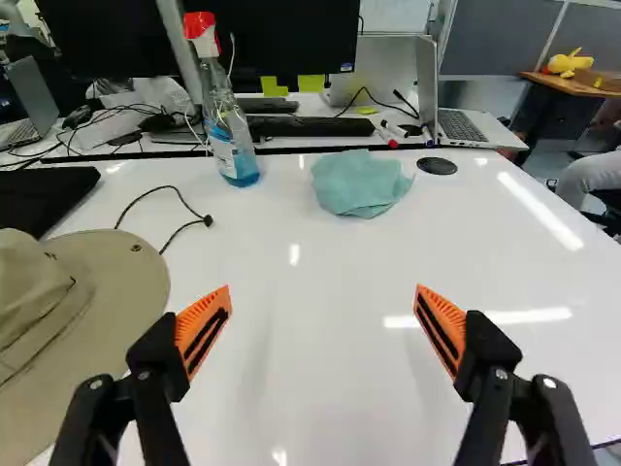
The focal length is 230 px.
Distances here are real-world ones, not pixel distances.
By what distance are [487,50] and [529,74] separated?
1.400ft

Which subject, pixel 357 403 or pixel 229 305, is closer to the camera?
pixel 229 305

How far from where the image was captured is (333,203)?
0.400m

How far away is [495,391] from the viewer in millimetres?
97

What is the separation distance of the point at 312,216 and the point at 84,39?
1.871ft

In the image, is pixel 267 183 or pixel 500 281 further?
pixel 267 183

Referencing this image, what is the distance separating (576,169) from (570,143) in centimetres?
199.2

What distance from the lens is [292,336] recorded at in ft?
0.841

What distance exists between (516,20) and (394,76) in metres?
1.739

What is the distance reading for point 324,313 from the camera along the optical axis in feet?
0.911

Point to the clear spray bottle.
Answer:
(231, 156)

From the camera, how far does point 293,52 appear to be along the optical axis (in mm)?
578

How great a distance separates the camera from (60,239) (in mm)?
361

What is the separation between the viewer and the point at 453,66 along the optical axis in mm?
1833

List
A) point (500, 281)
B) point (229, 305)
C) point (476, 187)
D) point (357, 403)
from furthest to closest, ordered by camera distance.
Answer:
point (476, 187) > point (500, 281) > point (357, 403) > point (229, 305)

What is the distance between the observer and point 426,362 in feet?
0.774

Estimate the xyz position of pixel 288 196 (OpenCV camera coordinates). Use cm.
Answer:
(-6.0, -9.1, 46.3)

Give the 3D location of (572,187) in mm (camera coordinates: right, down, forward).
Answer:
(1221, -261, 1075)
